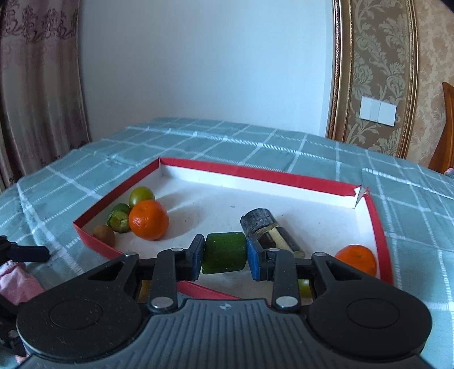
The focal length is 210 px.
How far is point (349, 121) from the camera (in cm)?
67.7
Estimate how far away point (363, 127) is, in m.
0.674
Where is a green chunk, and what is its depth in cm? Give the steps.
Pixel: (224, 257)
Endpoints: (222, 232), (225, 272)
Apparent size = √((225 − 222)² + (272 − 232)²) = 40 px
Real size ≈ 2.7 cm
Distance = focal length × real size ÷ apparent size = 210 × 2.7 ÷ 40 = 14.2 cm
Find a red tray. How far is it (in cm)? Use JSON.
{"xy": [263, 174], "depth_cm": 29.1}
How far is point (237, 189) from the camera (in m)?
0.302
